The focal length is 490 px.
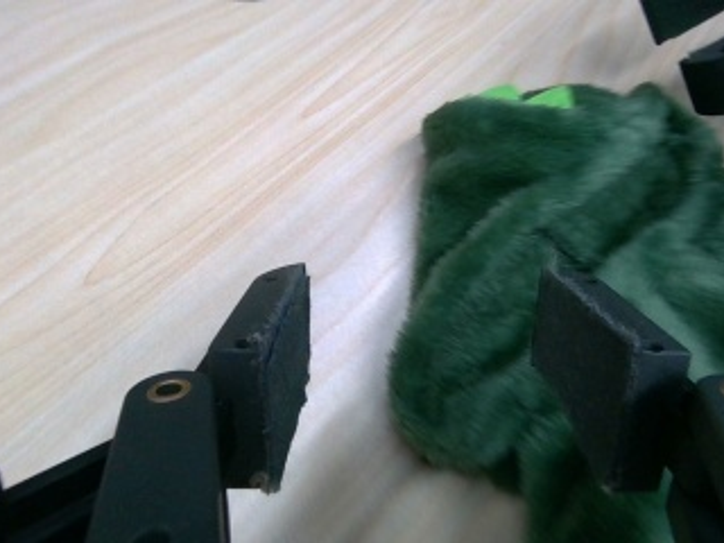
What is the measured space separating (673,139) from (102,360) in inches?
7.16

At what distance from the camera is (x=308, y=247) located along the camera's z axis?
0.553 feet

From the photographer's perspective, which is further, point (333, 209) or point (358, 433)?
point (333, 209)

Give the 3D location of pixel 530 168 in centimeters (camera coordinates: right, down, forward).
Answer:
(4.7, -2.8, 13.4)

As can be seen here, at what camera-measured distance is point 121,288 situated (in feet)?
0.52

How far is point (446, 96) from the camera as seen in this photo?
21.0 centimetres

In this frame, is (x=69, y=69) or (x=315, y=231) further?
(x=69, y=69)

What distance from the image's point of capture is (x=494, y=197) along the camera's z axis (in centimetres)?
14.1

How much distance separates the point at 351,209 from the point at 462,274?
0.07 m

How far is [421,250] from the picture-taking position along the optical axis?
155 mm

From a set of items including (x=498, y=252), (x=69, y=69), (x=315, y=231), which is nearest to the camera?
(x=498, y=252)

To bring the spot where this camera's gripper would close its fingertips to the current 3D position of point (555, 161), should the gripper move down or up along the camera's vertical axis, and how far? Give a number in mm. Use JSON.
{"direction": "up", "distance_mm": 38}

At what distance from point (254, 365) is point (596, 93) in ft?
0.47

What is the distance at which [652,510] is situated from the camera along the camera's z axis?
0.08 meters

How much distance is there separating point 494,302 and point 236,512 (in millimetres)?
84

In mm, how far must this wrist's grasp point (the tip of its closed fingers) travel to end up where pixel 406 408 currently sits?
33

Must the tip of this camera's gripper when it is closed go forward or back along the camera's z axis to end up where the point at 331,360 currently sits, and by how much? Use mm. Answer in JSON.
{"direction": "forward", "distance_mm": 34}

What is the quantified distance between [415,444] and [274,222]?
0.09 meters

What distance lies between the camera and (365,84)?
0.698 ft

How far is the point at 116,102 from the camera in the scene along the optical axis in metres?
0.20

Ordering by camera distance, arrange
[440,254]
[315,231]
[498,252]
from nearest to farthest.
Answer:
[498,252] < [440,254] < [315,231]

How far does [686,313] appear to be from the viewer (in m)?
0.10

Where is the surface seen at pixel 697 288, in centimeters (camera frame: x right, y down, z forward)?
(7.4, 0.4, 10.5)

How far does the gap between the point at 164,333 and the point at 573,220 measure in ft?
0.40

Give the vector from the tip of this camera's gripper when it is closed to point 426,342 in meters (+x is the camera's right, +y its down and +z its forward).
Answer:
(0.003, 0.011, 0.012)

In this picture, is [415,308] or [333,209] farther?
[333,209]

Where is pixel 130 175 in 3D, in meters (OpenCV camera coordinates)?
(-0.085, -0.036, 0.184)
